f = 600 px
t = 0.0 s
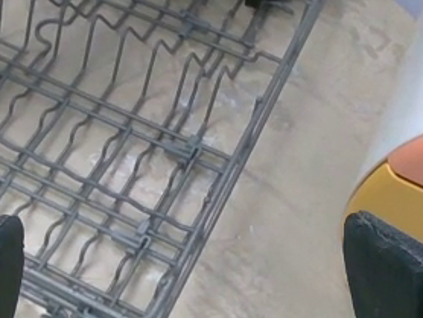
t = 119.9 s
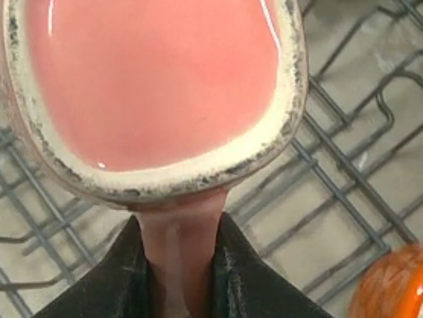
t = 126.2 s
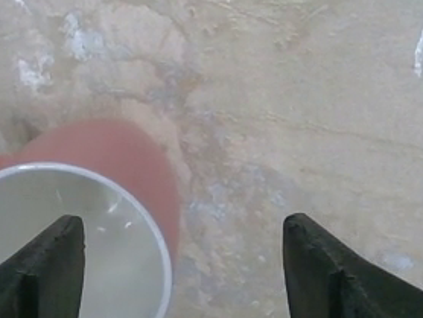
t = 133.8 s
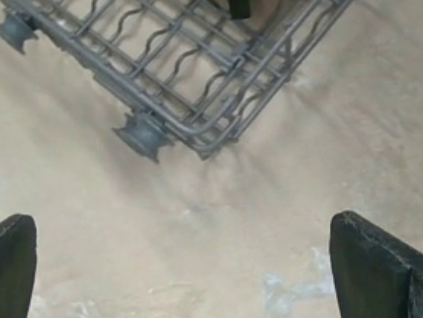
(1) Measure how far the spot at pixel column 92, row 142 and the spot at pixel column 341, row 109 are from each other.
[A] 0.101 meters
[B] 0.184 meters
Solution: B
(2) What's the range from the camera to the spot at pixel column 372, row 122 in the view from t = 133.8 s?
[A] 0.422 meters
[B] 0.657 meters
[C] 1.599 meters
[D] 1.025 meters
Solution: A
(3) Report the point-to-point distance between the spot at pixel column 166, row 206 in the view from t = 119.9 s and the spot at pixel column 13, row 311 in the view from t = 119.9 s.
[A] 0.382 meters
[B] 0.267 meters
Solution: B
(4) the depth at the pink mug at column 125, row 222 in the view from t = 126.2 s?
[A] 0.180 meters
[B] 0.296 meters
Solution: B
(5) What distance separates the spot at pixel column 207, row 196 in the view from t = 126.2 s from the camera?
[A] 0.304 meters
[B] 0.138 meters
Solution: A
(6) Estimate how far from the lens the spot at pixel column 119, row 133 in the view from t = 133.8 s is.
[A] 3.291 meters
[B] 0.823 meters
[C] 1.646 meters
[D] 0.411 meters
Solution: D
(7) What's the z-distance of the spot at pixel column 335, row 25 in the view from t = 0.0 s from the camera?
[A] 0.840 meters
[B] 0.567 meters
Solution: B
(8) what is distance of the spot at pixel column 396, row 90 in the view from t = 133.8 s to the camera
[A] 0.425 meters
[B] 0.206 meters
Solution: A
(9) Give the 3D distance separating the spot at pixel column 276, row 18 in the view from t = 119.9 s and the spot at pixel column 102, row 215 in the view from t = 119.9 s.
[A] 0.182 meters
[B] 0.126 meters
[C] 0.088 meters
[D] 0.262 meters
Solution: D
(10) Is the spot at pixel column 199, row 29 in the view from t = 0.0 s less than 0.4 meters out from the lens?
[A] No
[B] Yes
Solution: A
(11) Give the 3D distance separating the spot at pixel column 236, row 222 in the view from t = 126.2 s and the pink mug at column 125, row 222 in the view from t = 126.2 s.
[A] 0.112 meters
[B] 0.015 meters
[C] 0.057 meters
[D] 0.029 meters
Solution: C
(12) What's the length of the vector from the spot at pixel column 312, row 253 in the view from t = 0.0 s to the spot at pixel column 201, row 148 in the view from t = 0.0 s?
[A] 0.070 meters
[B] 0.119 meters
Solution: B
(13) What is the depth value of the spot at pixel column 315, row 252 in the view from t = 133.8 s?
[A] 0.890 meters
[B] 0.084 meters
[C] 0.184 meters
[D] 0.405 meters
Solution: D
